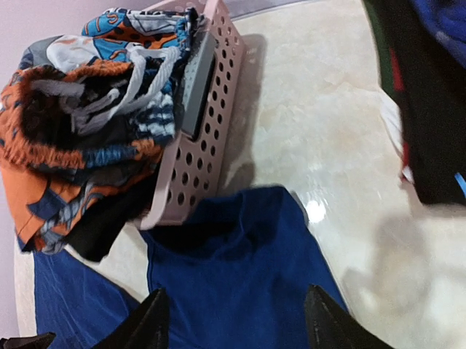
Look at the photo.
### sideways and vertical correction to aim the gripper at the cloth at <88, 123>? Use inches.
left 3 inches / up 2 inches

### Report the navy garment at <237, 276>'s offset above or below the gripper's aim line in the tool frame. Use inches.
down 3 inches

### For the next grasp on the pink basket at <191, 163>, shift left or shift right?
left

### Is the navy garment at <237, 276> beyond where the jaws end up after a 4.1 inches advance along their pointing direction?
no

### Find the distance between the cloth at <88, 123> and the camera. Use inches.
5 inches

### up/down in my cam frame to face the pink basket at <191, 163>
up

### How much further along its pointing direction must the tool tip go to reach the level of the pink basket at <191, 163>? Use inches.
4 inches

